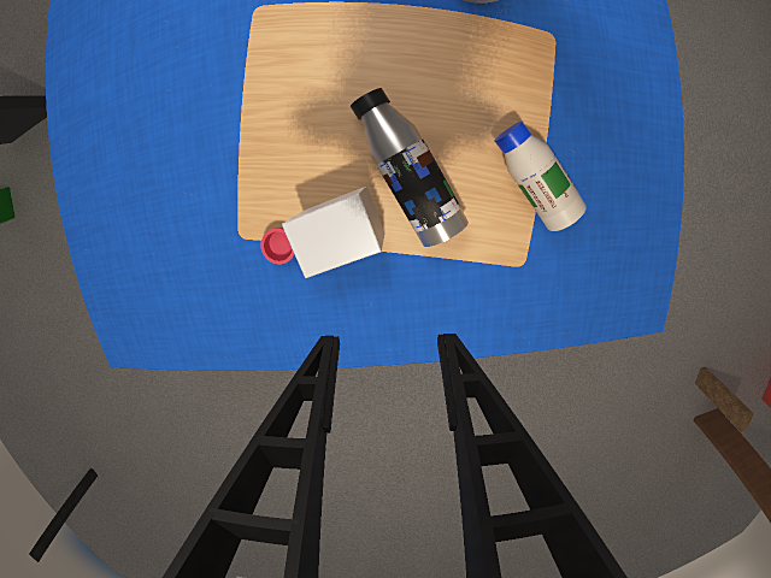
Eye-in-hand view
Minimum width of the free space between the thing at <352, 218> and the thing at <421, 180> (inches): 0.7
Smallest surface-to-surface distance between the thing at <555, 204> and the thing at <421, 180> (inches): 2.0
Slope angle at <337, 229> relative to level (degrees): 0
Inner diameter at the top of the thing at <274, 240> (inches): 1.1
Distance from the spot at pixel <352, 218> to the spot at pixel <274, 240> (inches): 4.3
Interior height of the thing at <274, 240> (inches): 0.4
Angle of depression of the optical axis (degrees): 69
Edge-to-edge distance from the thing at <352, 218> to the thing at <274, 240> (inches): 0.6
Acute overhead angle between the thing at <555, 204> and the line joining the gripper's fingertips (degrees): 50
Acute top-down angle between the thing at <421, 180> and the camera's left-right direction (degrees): 60
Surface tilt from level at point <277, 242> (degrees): 1
